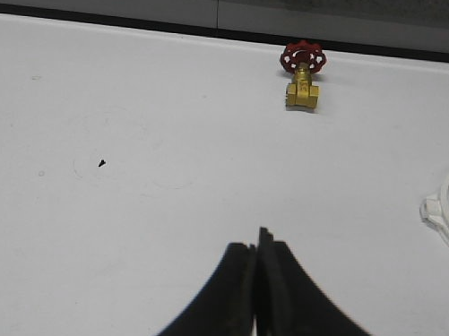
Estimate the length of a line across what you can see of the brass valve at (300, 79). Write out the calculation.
Real span ≈ 7.1 cm
Endpoints: (299, 105), (304, 40)
Span in the image = √((304 - 299)² + (105 - 40)²) = 65 px
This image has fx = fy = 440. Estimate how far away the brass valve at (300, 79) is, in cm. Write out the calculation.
Distance from the camera = focal length · real span / span in the image = 440 · 7.1 / 65 = 48.1 cm
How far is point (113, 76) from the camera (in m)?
0.491
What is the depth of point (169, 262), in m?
0.350
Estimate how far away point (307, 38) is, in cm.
56.6
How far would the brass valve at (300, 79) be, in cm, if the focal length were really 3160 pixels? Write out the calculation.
Distance from the camera = focal length · real span / span in the image = 3160 · 7.1 / 65 = 345.2 cm
